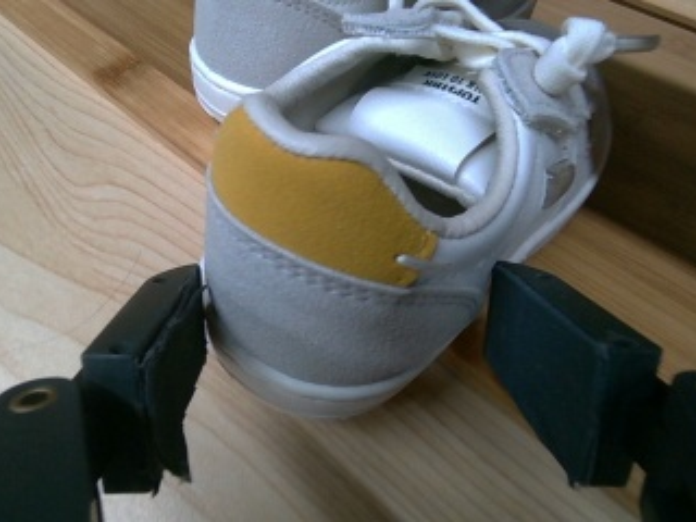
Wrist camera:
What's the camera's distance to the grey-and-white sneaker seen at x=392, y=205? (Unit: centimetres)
Approximately 7.2 cm.
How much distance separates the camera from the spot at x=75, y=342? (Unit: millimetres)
It's roughly 135 mm from the lens.
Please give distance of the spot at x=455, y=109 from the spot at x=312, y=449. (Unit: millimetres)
Straight line: 90 mm.
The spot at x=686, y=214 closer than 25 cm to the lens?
yep
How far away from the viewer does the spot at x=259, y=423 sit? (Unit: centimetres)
The spot at x=259, y=423 sits about 12.7 cm away.
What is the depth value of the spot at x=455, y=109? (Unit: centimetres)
About 9.7 cm.
